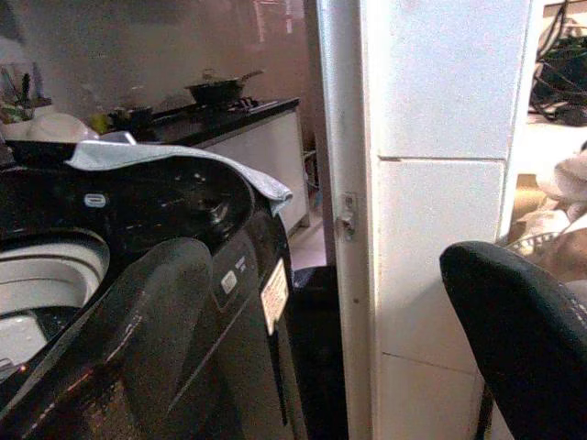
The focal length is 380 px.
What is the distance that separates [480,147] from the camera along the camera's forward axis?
347 millimetres

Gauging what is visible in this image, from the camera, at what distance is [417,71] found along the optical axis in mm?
339

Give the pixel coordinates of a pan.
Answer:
(220, 88)

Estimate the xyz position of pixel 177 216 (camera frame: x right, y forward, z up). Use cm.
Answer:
(-11.9, 37.0, 0.5)

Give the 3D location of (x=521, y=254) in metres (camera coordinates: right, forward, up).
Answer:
(0.199, 0.326, -0.029)

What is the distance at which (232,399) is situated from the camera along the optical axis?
323mm

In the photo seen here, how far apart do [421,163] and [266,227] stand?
16.9 centimetres

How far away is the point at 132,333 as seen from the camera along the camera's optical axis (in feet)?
0.205

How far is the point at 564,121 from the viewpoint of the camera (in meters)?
0.639

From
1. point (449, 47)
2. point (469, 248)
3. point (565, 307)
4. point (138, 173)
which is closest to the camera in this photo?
point (565, 307)

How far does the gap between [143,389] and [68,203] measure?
46.0 centimetres

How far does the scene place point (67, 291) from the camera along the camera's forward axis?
49.9 centimetres

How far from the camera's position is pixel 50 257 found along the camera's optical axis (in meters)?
0.485

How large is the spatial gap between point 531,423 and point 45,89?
53.09 inches

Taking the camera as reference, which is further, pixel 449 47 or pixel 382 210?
pixel 382 210

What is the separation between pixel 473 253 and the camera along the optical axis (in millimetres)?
87

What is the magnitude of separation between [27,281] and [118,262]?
0.728 feet
